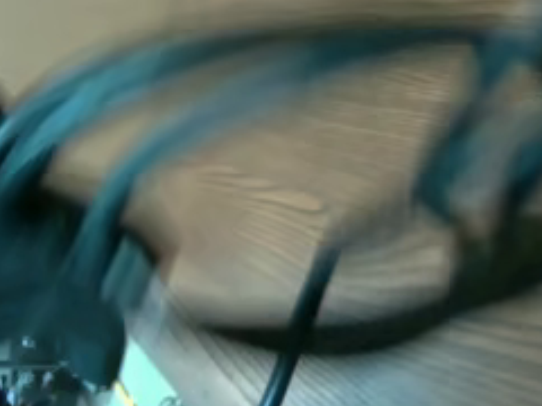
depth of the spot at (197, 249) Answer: 82.7 cm
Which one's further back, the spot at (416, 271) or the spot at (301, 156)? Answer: the spot at (301, 156)
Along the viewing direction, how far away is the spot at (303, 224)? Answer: 62.8 cm
